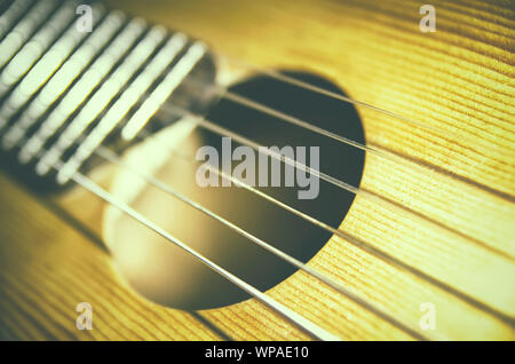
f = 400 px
How much does the sound hole near <238, 203> measure along its longest side? Tell me briefly. Answer: That's around 88 mm.
